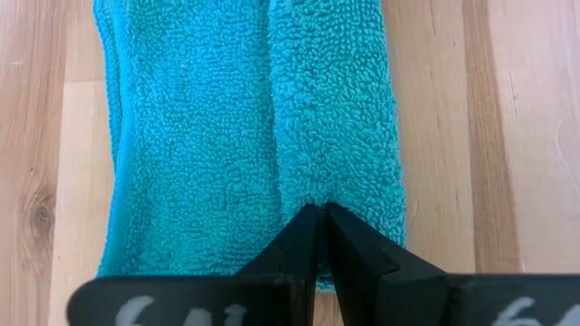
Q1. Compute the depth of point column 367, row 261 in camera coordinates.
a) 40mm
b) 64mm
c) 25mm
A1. b

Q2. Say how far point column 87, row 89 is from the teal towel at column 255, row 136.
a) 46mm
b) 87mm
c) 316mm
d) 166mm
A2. b

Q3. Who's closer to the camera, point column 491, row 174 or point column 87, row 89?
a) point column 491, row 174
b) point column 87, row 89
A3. a

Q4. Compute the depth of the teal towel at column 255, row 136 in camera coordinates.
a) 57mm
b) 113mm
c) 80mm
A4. b

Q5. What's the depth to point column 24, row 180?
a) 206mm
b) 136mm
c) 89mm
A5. b

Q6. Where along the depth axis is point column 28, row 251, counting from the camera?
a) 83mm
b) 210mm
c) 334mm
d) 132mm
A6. d

